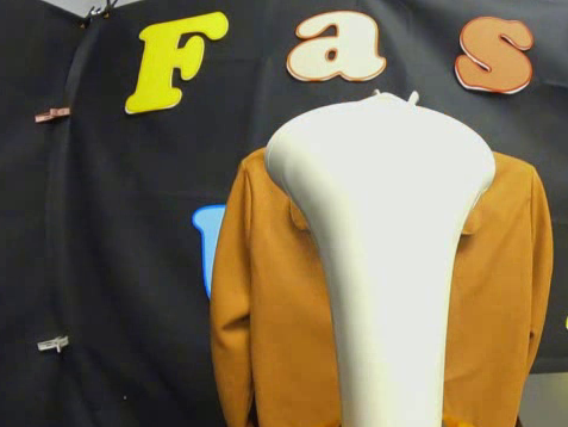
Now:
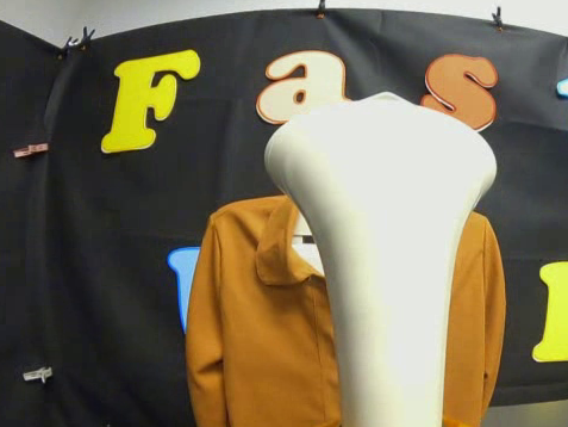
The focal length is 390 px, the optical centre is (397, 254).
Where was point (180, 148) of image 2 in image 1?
[207, 106]
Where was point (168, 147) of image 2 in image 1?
[195, 105]
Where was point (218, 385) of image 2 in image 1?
[244, 345]
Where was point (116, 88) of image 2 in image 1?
[141, 51]
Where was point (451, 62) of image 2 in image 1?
[486, 24]
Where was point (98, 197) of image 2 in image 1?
[122, 158]
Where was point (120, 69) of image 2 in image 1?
[146, 33]
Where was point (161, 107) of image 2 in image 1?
[188, 68]
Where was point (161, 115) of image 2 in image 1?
[188, 74]
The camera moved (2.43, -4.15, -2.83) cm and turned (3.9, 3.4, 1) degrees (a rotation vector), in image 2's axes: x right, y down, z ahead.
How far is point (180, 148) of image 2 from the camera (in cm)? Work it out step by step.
In image 1: (207, 106)
Lens distortion: too large to triangulate
Estimated depth ~ 80.1 cm
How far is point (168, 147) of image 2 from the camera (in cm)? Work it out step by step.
In image 1: (195, 105)
Lens distortion: too large to triangulate
Estimated depth ~ 79.6 cm
